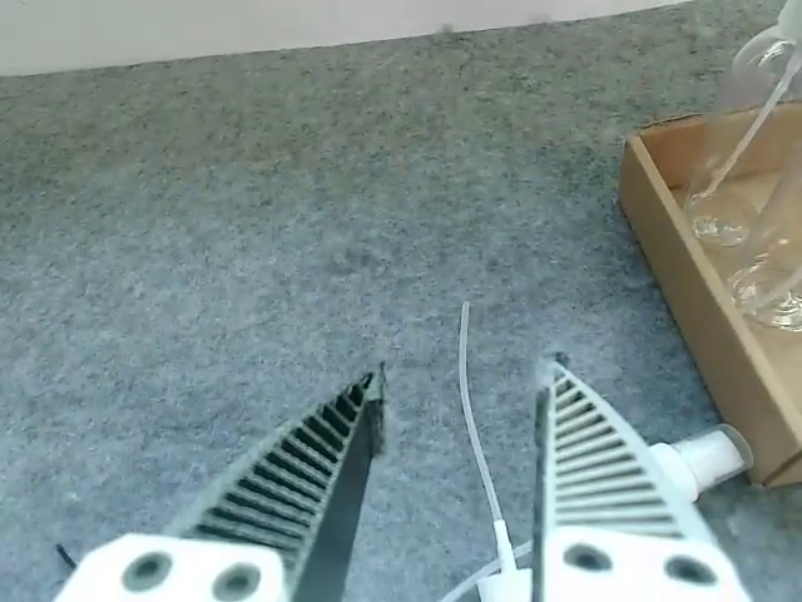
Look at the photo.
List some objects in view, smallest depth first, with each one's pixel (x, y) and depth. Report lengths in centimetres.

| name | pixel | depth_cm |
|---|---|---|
| white spray pump | [617, 517] | 8.3 |
| cardboard box | [752, 371] | 19.0 |
| clear plastic bottle | [765, 73] | 19.9 |
| clear plastic bottle | [767, 285] | 24.8 |

